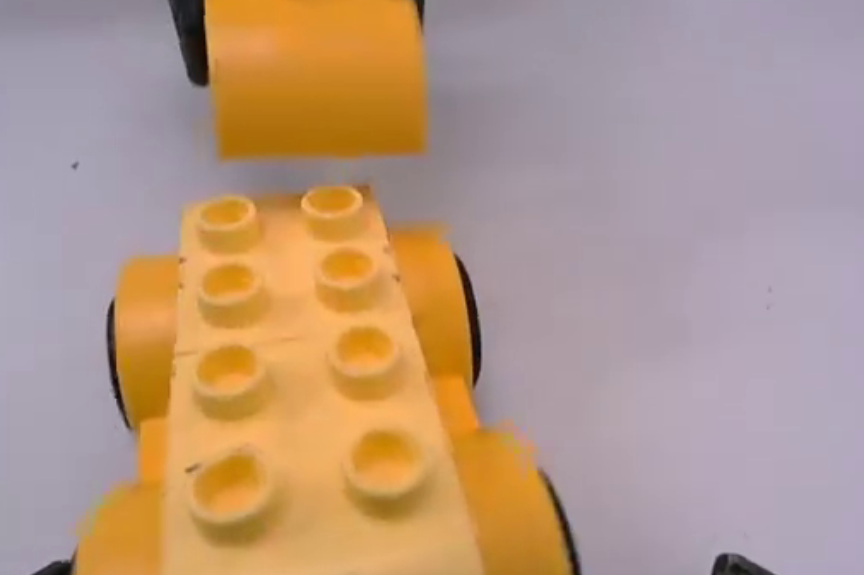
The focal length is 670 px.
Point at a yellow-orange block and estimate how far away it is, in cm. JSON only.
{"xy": [319, 79], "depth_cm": 9.8}
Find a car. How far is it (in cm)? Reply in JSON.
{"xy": [295, 380], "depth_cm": 8.2}
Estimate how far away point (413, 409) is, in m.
0.079
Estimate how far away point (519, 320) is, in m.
0.148
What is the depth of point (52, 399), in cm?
13.3
